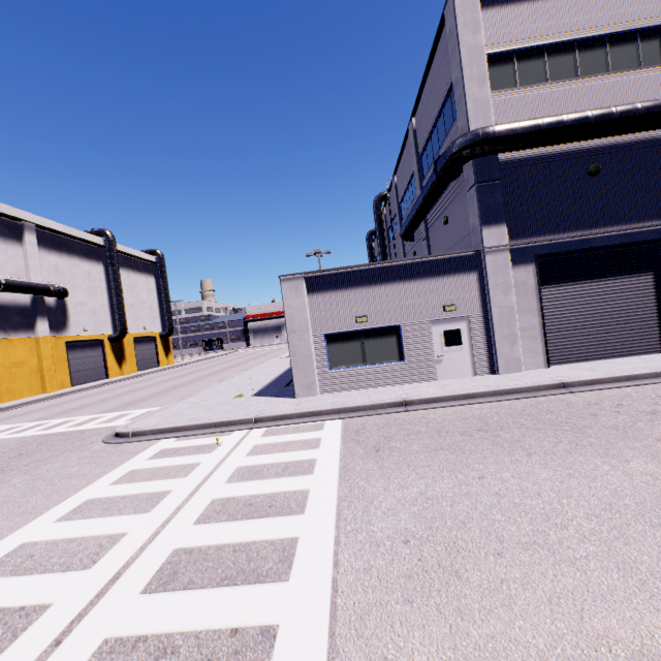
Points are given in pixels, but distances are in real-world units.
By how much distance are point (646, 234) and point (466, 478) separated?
13.4m

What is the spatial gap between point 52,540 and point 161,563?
2.51 m

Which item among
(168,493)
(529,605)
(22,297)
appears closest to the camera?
(529,605)

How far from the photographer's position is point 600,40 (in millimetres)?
12695

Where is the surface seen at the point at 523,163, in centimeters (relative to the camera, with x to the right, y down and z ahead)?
(747, -647, 1281)

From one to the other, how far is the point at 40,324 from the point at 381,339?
103 ft

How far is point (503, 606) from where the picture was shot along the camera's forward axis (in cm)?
327

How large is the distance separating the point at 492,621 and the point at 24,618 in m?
5.26

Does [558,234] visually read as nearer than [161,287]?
Yes

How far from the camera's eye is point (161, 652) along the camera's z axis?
3.25 m

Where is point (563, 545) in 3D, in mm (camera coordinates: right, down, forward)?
(2797, 2586, 3969)

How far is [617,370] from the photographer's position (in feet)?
36.6

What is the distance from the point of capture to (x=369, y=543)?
14.6ft

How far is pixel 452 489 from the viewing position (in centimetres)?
554

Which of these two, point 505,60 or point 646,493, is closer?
point 646,493

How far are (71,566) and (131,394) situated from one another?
21087 mm

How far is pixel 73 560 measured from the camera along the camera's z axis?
16.1 feet

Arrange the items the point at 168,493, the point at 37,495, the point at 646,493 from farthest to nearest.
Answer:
the point at 37,495, the point at 168,493, the point at 646,493

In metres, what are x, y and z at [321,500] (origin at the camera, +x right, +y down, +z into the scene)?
(-0.15, 2.94, 5.71)

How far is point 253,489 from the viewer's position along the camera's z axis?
6.46m

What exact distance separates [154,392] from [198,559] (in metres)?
20.3

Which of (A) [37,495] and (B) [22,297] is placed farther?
(B) [22,297]

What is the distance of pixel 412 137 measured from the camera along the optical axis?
20.8 meters
